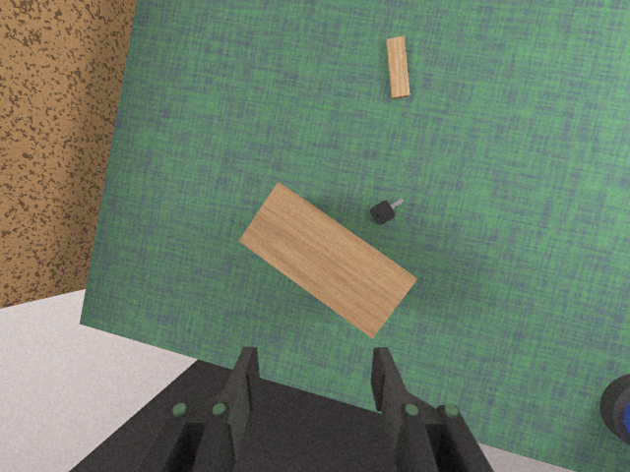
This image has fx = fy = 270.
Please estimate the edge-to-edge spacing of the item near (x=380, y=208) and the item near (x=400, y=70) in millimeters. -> 134
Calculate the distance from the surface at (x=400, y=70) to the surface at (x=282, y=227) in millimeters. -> 273
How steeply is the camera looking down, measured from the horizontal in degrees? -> 83
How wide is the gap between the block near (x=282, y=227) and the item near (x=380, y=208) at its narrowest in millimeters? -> 29
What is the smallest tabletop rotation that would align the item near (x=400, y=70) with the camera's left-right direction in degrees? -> 84
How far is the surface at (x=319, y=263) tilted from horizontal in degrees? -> 0
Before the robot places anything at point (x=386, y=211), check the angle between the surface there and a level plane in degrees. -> 0
